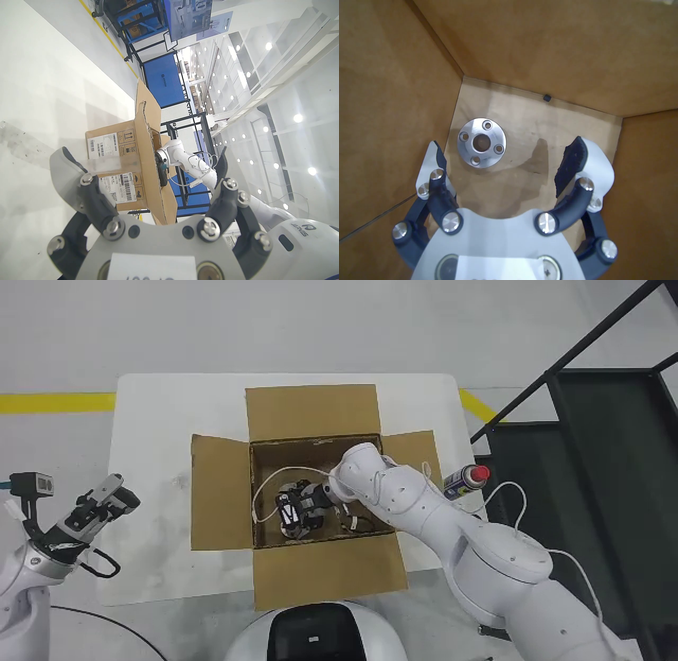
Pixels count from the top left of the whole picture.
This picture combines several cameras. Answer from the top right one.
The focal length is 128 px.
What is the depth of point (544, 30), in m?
0.071
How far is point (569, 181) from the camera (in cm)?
8.1
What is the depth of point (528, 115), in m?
0.160
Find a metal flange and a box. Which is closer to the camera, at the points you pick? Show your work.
Metal flange: at (492, 132), depth ≈ 15.6 cm
Box: at (550, 52), depth ≈ 8.7 cm
Comparison: 8.7 < 15.6
Closer to the camera: box
